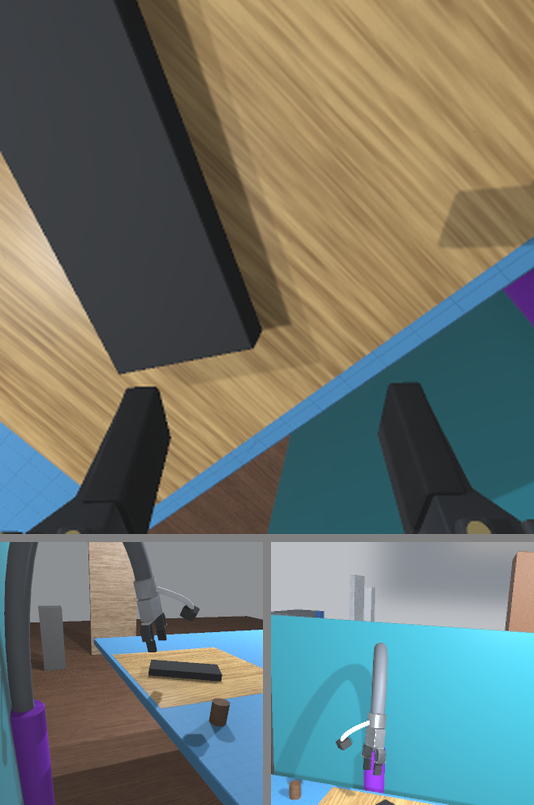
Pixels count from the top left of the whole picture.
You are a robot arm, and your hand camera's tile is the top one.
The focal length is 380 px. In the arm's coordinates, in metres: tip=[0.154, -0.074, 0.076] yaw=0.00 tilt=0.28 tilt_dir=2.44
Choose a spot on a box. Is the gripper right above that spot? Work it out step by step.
Box: pixel (93, 137)
Spot straight below the gripper: (314, 279)
Error right in the picture ≈ -0.110 m
Error up in the picture ≈ 0.076 m
Picture right, in the arm's axes = (cos(yaw), sin(yaw)) = (cos(0.00), sin(0.00)) = (1.000, 0.000)
Picture up, in the arm's axes = (-sin(yaw), cos(yaw)) = (0.000, 1.000)
Move = error right × picture right + error up × picture up = -0.110 × (1.000, 0.000) + 0.076 × (0.000, 1.000) = (-0.110, 0.076) m
New position = tip + move = (0.154, -0.074) + (-0.110, 0.076) = (0.044, 0.002) m
Length of the move = √((-0.110)² + 0.076²) = 0.134 m
Lined up (within 0.02 m)? 0.134 ≥ 0.02, so no
